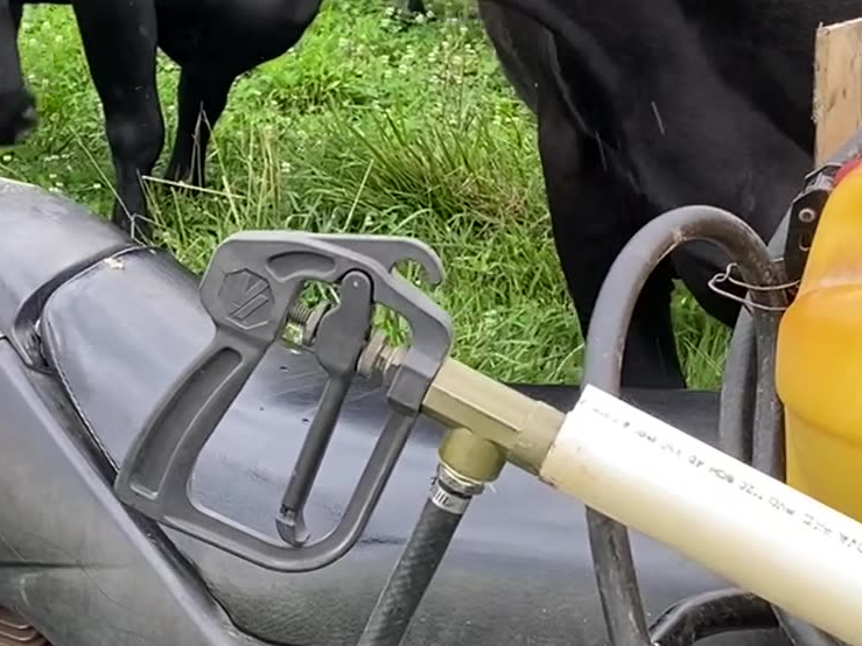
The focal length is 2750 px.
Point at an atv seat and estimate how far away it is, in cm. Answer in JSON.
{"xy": [260, 443], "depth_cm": 182.1}
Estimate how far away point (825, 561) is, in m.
1.36
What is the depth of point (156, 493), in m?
1.62
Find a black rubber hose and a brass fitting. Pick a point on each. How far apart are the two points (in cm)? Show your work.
Black rubber hose: at (392, 617), depth ≈ 151.3 cm
Brass fitting: at (493, 413), depth ≈ 147.2 cm
Gap in the image plane ≈ 12.4 cm
Depth gap = 151.3 − 147.2 = 4.1 cm
Straight-line distance = √(gap in the image plane² + depth gap²) = √(12.4² + 4.1²) = 13.1 cm
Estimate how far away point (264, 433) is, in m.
1.83
